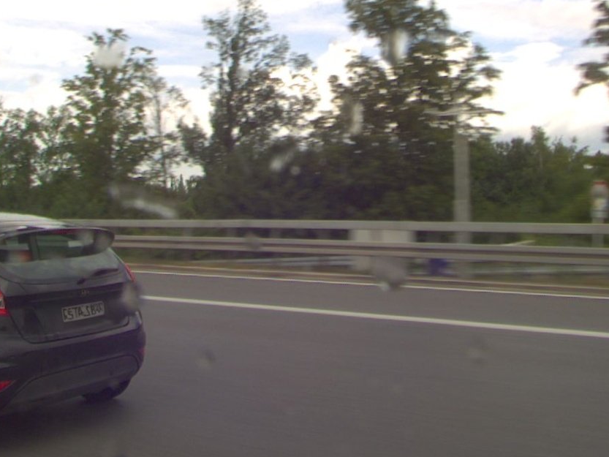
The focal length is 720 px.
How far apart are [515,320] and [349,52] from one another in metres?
23.5

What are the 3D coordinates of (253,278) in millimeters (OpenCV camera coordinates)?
(-1109, 1034, 15434)

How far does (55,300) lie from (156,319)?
54 cm

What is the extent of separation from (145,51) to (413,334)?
1394 inches

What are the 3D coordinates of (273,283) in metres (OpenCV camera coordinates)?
(-0.65, 1.05, 14.48)

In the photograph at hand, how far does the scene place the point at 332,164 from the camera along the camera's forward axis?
29.4 m

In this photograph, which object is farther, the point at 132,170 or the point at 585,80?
the point at 132,170

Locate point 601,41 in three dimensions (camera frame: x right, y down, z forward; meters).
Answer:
(11.19, -6.80, 27.23)

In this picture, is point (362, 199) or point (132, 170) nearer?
point (362, 199)

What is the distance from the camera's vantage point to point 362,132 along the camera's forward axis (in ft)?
101

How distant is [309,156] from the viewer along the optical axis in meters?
31.5

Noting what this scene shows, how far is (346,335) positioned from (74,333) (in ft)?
17.2

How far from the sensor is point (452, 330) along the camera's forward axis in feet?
29.5

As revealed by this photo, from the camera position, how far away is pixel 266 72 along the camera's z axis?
149ft

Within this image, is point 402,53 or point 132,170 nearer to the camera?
point 402,53

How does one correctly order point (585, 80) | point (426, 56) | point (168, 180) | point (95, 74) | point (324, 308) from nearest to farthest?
point (324, 308) < point (585, 80) < point (426, 56) < point (95, 74) < point (168, 180)

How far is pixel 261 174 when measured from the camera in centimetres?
3000

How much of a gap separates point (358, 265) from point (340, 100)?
50.8 ft

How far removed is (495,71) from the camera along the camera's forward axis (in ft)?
106

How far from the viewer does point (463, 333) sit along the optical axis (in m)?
8.72

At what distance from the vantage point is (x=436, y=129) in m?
29.2

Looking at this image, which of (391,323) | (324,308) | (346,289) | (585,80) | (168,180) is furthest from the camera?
(168,180)

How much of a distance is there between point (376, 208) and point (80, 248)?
86.3 ft
